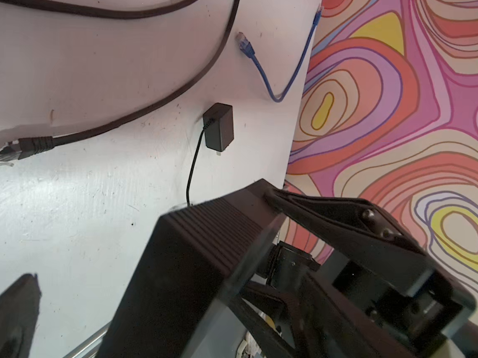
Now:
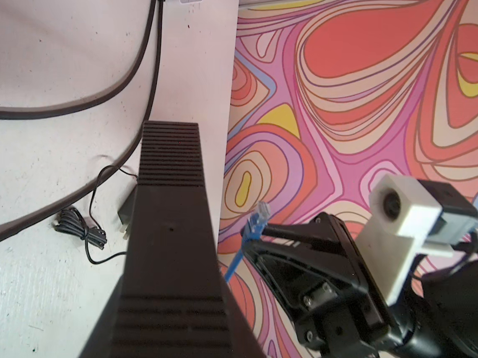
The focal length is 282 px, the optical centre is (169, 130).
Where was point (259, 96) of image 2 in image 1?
[357, 3]
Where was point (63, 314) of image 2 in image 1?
[154, 201]
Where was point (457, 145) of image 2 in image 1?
out of view
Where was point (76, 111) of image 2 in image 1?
[165, 13]
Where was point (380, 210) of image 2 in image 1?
moved
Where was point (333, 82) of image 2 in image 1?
out of view
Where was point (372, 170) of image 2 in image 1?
out of view
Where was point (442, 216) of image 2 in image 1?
out of view
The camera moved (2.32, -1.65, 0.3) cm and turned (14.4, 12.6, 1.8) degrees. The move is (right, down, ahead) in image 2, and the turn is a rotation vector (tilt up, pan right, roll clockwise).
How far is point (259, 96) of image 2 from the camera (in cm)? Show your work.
Match in image 1: (357, 3)
Lens distortion: small, but non-square pixels can throw off triangulation
Depth ≈ 80.0 cm
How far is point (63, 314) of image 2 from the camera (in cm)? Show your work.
Match in image 1: (154, 201)
Lens distortion: small, but non-square pixels can throw off triangulation
Depth ≈ 27.6 cm
